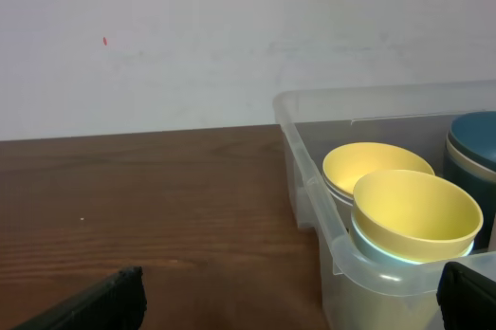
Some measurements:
Would the gripper still be short of the container at pixel (407,122) after advancing 60 cm in the direction it points? Write 1 for yes and 0 for no.
0
The container at pixel (407,122) sideways from the fingers: how far (cm)? Number only. Positive means left.
-15.8
The yellow cup at pixel (417,214) is on the left or the right of the end effector?
right
Suppose you drive the end effector forward by 20 cm. Would you still come up short of the yellow cup at pixel (417,214)? Write 1 for yes and 0 for no.
0
How far left or right of the fingertips is the dark blue bowl at pixel (488,136) (cm)? Number only. Count left as positive.
-26.8
